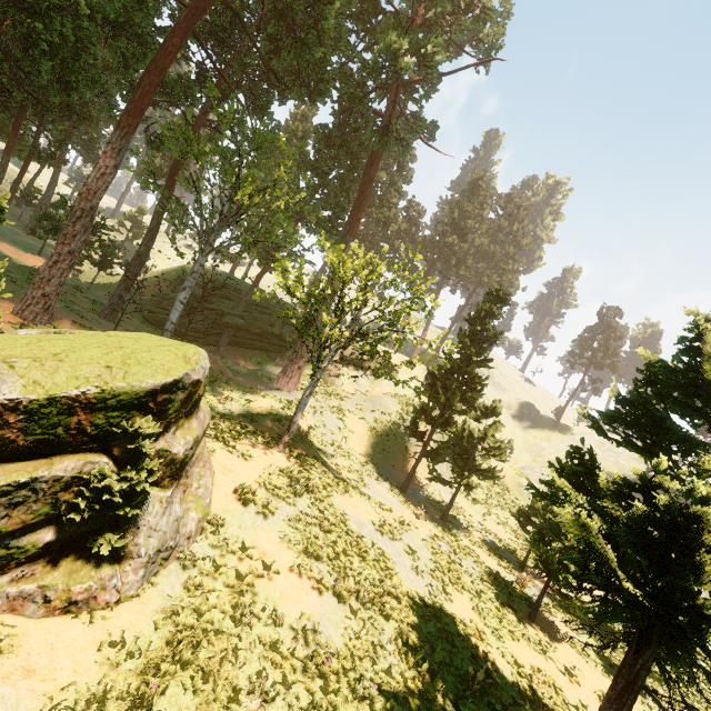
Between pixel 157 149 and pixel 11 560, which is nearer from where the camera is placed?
pixel 11 560

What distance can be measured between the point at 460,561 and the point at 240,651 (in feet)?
41.8

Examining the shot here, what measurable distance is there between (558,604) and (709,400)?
16728mm

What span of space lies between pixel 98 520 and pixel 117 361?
3.29m

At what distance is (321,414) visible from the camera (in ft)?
87.6

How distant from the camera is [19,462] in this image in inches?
239

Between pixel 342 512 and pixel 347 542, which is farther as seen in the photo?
pixel 342 512

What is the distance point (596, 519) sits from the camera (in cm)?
626

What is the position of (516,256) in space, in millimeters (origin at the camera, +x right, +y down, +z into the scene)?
(27447, -17000, 60781)

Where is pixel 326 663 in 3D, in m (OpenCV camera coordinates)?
(-0.67, 7.05, 8.13)

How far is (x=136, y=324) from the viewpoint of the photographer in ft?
97.0

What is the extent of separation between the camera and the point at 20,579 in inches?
250

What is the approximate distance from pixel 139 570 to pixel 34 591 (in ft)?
5.59

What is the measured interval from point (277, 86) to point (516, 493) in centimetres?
4237

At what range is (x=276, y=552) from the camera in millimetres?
10211

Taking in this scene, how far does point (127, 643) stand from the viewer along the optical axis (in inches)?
264

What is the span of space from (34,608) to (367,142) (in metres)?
39.2

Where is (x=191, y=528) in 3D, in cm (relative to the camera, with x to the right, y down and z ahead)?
(-426, 449, 923)

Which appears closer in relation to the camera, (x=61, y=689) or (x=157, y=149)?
(x=61, y=689)

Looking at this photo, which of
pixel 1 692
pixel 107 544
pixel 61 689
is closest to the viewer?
pixel 1 692

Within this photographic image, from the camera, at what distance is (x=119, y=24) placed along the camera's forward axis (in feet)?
60.6

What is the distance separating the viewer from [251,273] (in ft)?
238

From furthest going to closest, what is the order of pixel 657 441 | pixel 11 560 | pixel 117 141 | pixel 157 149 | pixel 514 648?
pixel 157 149 > pixel 117 141 > pixel 514 648 > pixel 657 441 > pixel 11 560
